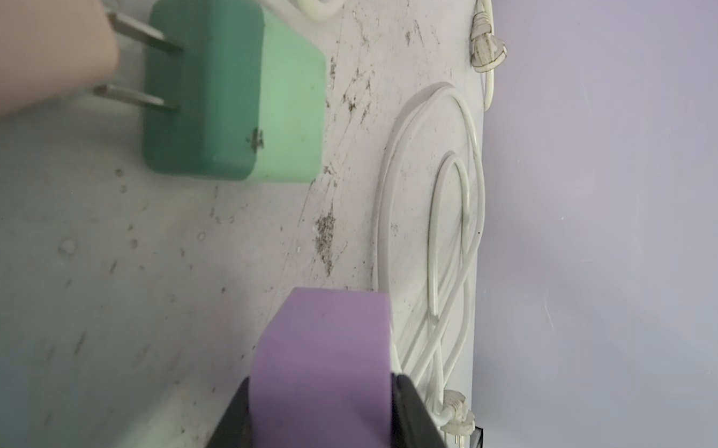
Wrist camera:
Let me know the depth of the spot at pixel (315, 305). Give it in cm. 10.8 centimeters
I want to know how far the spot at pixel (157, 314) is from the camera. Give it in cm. 9.5 centimeters
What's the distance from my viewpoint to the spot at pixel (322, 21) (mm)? 146 millimeters
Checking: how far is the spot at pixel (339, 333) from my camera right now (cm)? 9.1 centimeters
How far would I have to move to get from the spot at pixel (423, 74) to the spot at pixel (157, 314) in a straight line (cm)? 22.9 centimeters
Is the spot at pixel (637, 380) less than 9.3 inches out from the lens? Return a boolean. false
